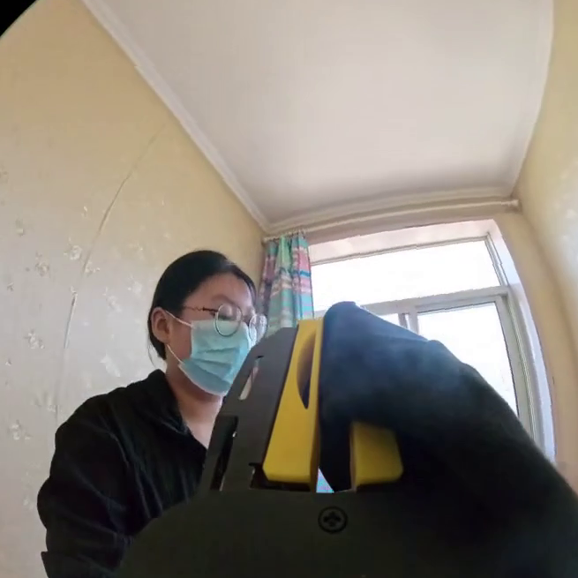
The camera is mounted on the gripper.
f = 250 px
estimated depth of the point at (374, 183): 1.70 metres
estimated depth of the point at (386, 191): 1.75 metres
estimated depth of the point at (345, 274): 2.00 metres
